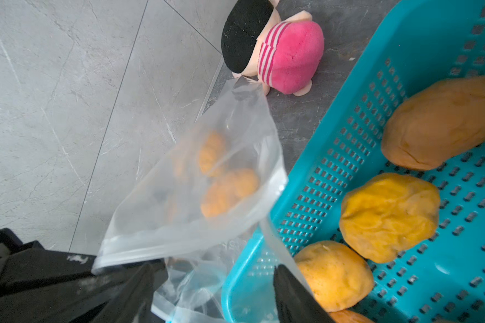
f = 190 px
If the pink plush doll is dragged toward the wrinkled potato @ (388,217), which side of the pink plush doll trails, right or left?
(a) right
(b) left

b

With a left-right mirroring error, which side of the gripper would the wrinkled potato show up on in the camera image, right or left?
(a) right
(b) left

b

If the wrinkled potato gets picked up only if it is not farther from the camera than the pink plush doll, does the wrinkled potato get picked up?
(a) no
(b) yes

b

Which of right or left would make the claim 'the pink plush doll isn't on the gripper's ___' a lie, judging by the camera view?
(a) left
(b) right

b

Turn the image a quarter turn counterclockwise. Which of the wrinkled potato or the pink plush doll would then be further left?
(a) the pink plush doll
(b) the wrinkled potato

a

